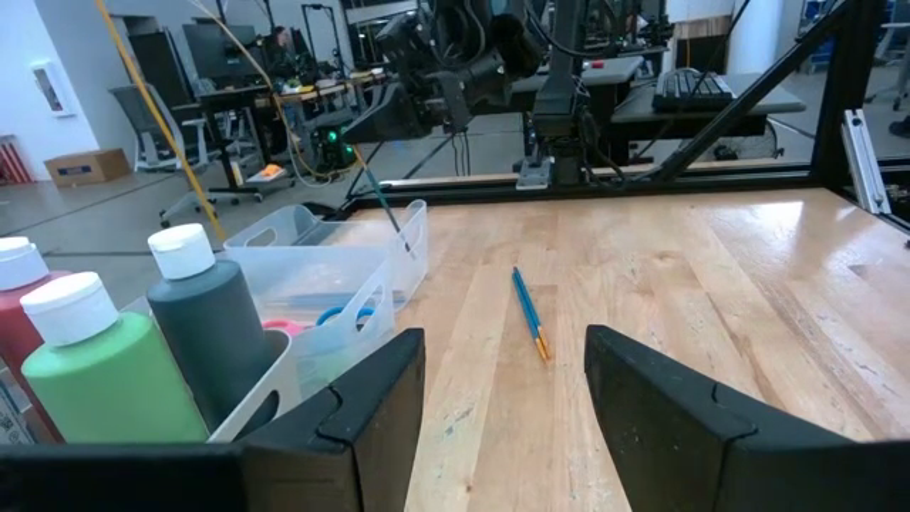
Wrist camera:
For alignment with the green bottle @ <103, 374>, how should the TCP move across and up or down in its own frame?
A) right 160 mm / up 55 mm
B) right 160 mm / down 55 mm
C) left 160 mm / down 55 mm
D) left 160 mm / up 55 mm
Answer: C
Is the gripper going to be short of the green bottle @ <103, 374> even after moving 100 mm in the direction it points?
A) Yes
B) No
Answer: B
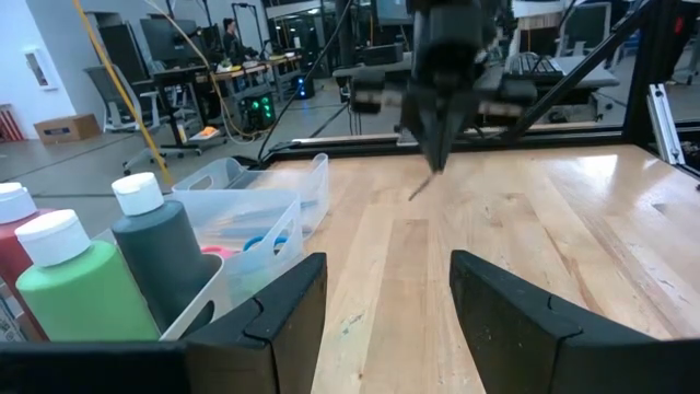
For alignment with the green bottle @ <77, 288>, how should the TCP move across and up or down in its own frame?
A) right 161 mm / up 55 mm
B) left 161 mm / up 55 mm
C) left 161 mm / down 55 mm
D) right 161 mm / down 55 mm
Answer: C
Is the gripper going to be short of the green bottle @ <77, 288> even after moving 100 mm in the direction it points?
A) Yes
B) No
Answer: B
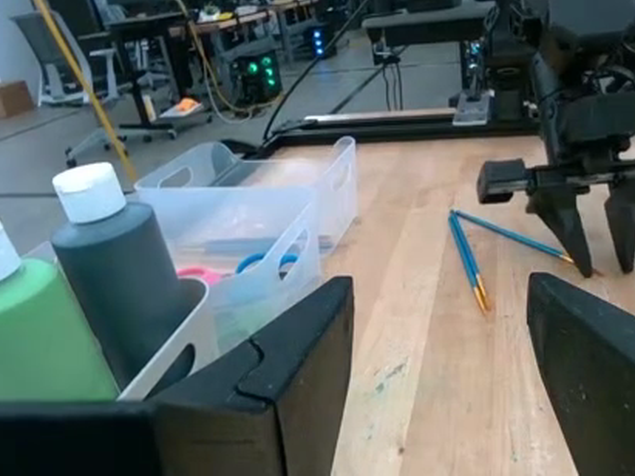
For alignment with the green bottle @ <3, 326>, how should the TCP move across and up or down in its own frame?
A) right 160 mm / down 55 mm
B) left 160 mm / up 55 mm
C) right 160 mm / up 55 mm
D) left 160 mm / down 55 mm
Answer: D
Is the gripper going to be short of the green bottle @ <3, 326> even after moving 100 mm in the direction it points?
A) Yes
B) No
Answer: B
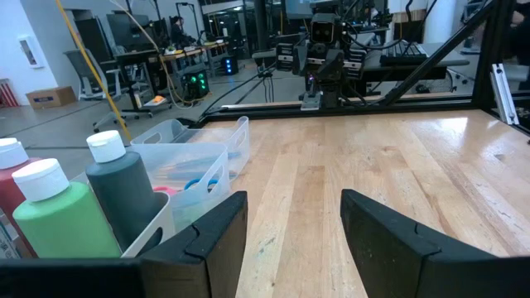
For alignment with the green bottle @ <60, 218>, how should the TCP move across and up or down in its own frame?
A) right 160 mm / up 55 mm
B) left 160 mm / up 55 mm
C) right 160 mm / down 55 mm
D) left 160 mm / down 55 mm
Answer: D
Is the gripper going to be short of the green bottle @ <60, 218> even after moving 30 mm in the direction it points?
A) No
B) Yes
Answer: B
